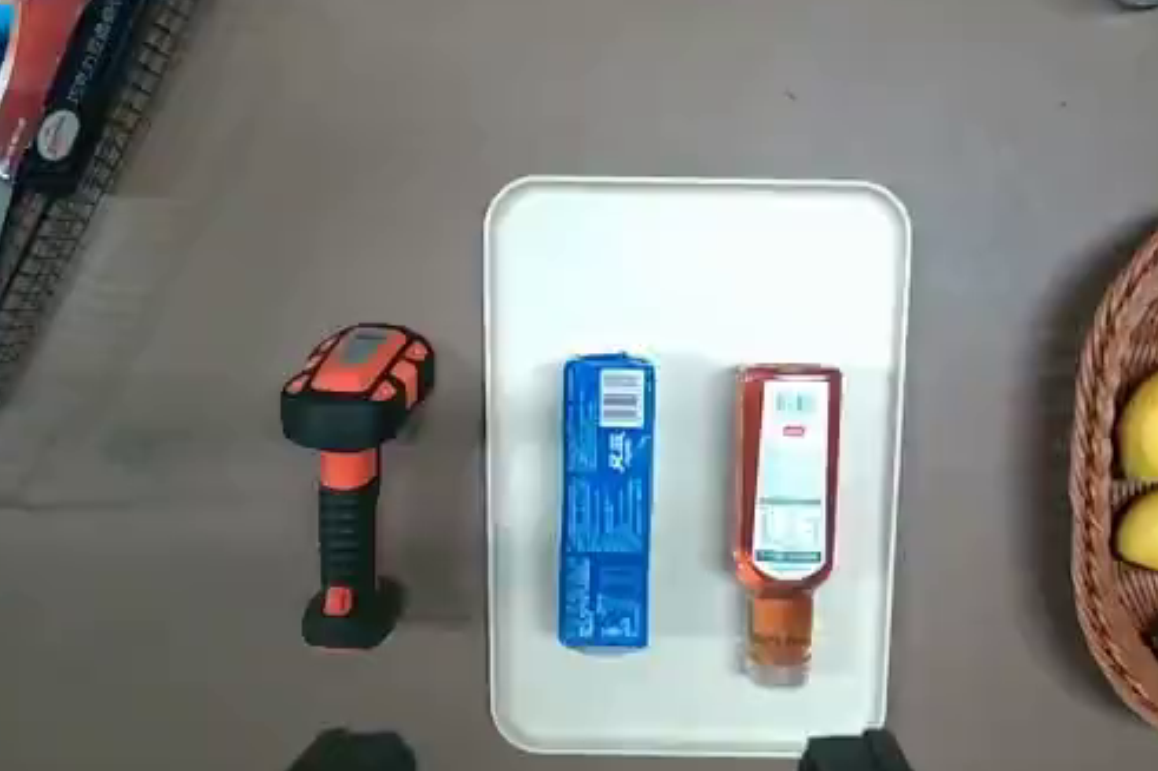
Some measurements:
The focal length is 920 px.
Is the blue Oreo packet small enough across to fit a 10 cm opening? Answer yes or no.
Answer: yes
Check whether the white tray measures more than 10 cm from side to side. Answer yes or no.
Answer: yes
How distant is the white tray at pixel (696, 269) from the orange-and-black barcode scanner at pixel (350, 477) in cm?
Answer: approximately 24.5 cm
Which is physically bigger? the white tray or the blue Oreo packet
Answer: the white tray
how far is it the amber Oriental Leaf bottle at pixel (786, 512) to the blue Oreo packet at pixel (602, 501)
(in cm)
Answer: approximately 10.9 cm
